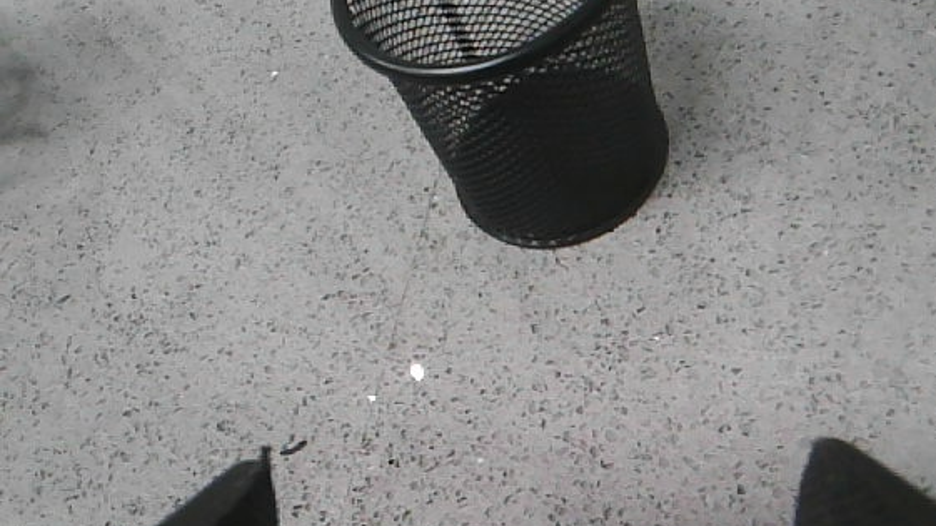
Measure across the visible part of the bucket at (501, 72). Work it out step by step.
True size ≈ 7.8 cm
Opposite edges: (395, 86), (647, 53)
Size in pixels = sqrt((647 - 395)^2 + (86 - 53)^2) = 254 px
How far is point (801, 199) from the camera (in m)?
0.27
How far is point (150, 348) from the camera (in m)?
0.32
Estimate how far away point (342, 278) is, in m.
0.31
